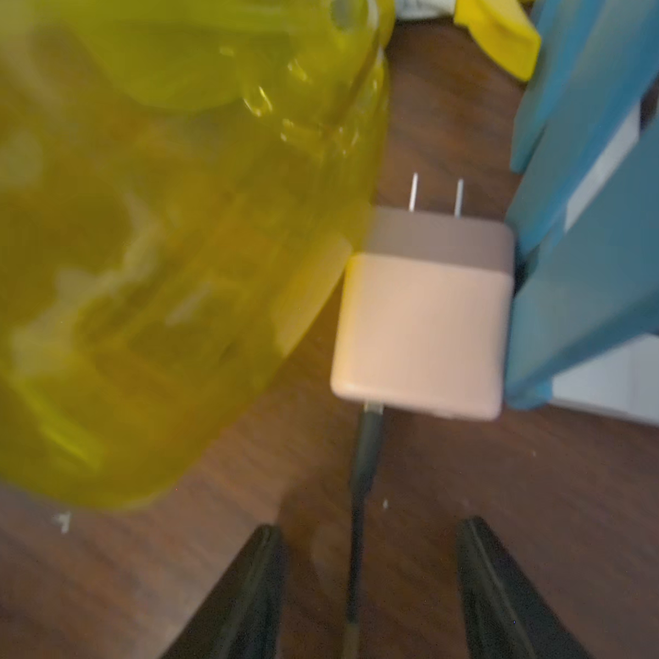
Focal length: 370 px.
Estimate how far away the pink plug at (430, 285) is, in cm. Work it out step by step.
Physical size ~ 4.8 cm
Endpoints: (413, 411), (441, 214)
Size in the image = sqrt((441 - 413)**2 + (411 - 214)**2) = 199 px
Depth = focal length * physical size / size in the image = 370 * 4.8 / 199 = 8.9 cm
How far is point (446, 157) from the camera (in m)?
0.120
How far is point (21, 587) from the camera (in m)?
0.100
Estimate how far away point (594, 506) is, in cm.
9.7
